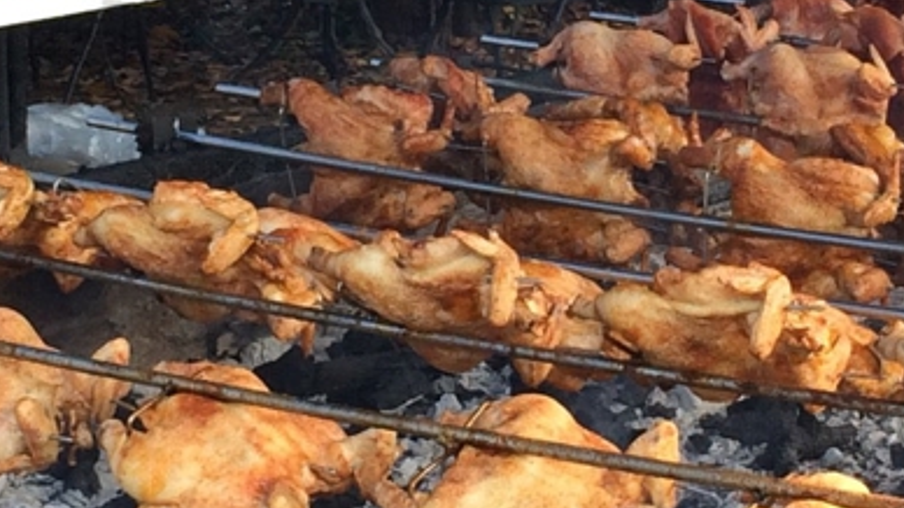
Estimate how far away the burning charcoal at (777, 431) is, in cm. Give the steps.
Opposite edges: (701, 422), (853, 436)
Actual size ≈ 33.7 cm
Size in pixels = √((853 - 701)² + (436 - 422)²) = 153 px
Focal length ≈ 1870 px
Depth = focal length × actual size / size in pixels = 1870 × 33.7 / 153 = 411.9 cm
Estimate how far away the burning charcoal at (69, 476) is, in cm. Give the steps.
Opposite edges: (44, 473), (98, 473)
Actual size ≈ 11.3 cm
Size in pixels = 98 - 44 = 54 px
Depth = focal length × actual size / size in pixels = 1870 × 11.3 / 54 = 391.3 cm
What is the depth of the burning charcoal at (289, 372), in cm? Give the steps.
Opposite edges: (252, 369), (316, 369)
Actual size ≈ 15.1 cm
Size in pixels = 316 - 252 = 64 px
Depth = focal length × actual size / size in pixels = 1870 × 15.1 / 64 = 441.2 cm
